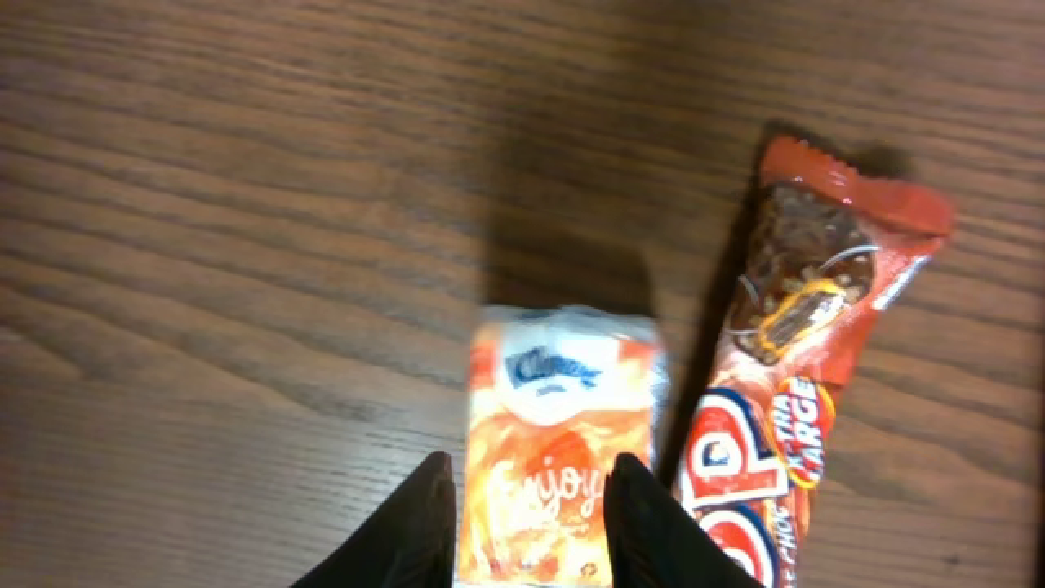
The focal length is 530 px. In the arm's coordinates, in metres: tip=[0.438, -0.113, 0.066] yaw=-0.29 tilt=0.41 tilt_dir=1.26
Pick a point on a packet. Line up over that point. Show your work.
Packet: at (567, 384)
Spot straight below the gripper: (520, 422)
Offset right in the picture ≈ 0.012 m
Offset up in the picture ≈ 0.009 m
Picture right, in the arm's axes = (cos(yaw), sin(yaw)) = (cos(-0.29), sin(-0.29)) = (0.958, -0.286)
Picture up, in the arm's axes = (-sin(yaw), cos(yaw)) = (0.286, 0.958)
Move = offset right × picture right + offset up × picture up = 0.012 × (0.958, -0.286) + 0.009 × (0.286, 0.958) = (0.014, 0.005) m
Goal = tip + move = (0.438, -0.113) + (0.014, 0.005) = (0.452, -0.108) m
Length of the move = √(0.014² + 0.005²) = 0.015 m
Lined up before moving (within 0.02 m)? 0.015 < 0.02, so yes
